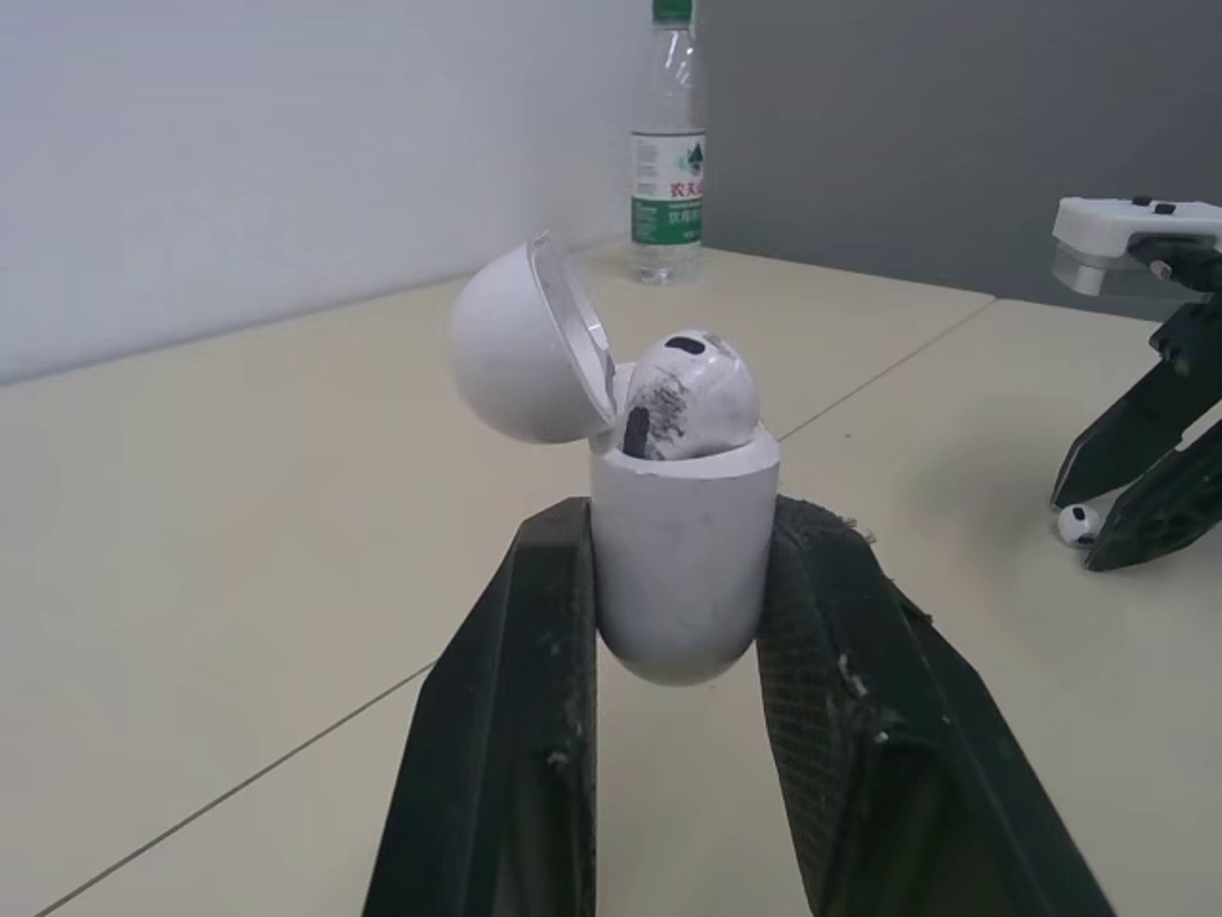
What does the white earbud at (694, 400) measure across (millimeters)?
Around 13 mm across.
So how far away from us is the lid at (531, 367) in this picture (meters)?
Somewhere near 0.073 m.
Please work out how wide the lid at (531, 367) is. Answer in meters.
About 0.017 m.
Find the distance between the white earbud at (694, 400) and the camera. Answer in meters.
0.073 m or so.
